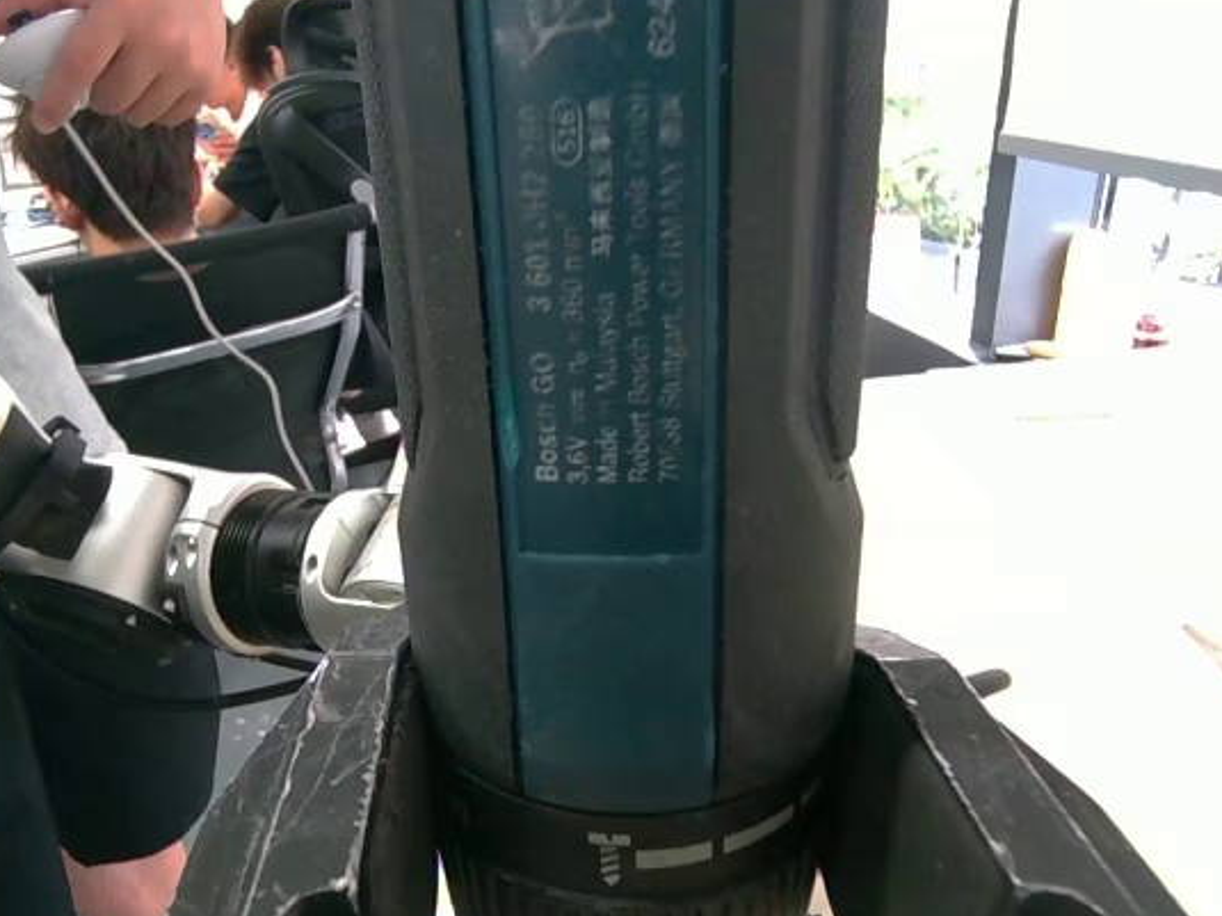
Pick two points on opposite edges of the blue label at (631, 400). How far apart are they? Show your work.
Real size ≈ 1.5 cm
Edge pixels: (496, 400), (718, 400)
Apparent size = 718 - 496 = 222 px
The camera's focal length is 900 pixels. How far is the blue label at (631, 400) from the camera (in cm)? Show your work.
Distance from the camera = focal length * real size / apparent size = 900 * 1.5 / 222 = 6.1 cm
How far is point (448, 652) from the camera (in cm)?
7.0
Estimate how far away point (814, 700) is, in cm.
7.0
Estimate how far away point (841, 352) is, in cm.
6.2
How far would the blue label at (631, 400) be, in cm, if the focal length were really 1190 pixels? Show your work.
Distance from the camera = focal length * real size / apparent size = 1190 * 1.5 / 222 = 8.0 cm
